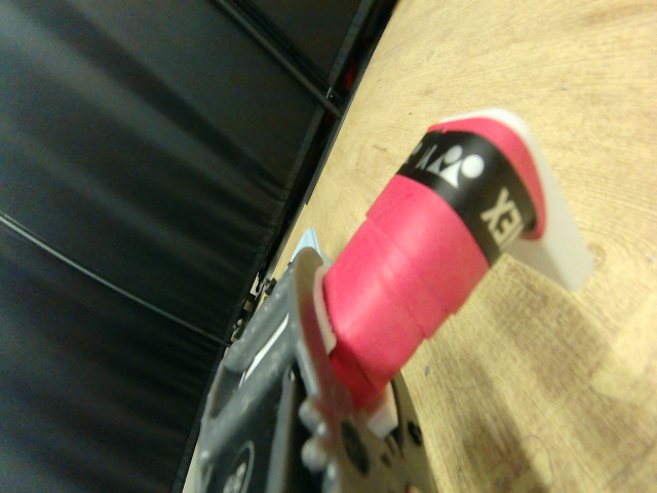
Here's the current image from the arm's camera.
- Under 28 centimetres from the camera, the spot at pixel 299,60?
A. Yes
B. No
- B
- dist the spot at pixel 299,60 to the spot at pixel 187,307?
A. 114.5 centimetres
B. 56.0 centimetres
C. 80.1 centimetres
- B
- Tell me if the spot at pixel 304,145 is beyond 120 centimetres from the camera.
A. Yes
B. No
- B
- What distance is the spot at pixel 343,86 from the camera at?
A. 42.2 centimetres
B. 62.6 centimetres
C. 28.5 centimetres
D. 19.2 centimetres
- B
- Guess how far the spot at pixel 338,63 is from the lens.
A. 61.3 centimetres
B. 86.7 centimetres
- A
- How far does the camera sit from the spot at pixel 187,307?
A. 185.1 centimetres
B. 110.0 centimetres
C. 38.8 centimetres
D. 65.4 centimetres
- D
- Can you estimate how far the spot at pixel 304,145 is from the spot at pixel 343,86?
A. 7.8 centimetres
B. 14.3 centimetres
- B
